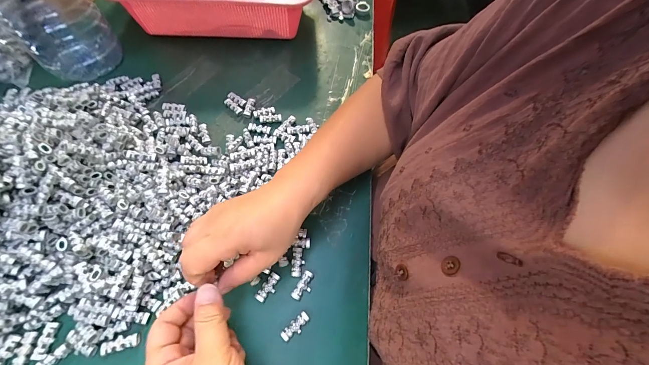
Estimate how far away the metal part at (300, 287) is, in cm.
29.1
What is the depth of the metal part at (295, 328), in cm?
27.2
